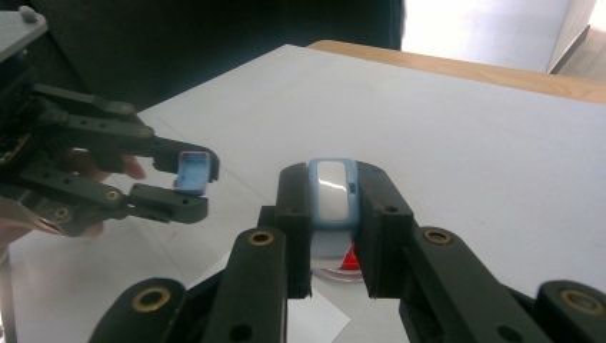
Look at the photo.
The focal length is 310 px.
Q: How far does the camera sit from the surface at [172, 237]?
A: About 266 mm
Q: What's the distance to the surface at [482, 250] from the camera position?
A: About 210 mm
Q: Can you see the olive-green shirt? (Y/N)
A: N
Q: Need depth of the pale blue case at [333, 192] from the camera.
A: About 90 mm
